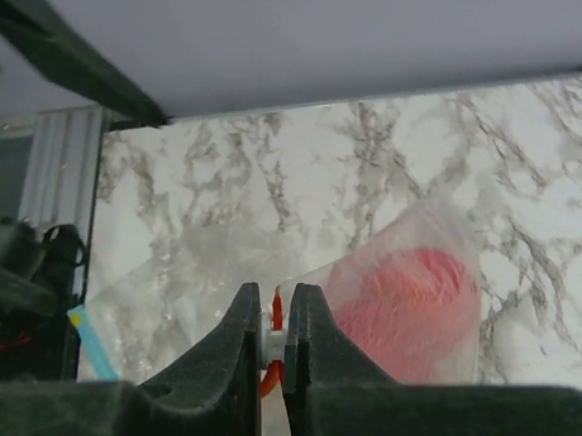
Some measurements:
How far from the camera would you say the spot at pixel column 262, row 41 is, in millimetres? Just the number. 619
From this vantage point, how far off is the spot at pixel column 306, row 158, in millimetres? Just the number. 625
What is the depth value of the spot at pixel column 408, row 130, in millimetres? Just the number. 636
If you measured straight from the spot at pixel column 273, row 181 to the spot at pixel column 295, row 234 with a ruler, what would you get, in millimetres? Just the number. 79
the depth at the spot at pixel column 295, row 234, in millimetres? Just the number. 571
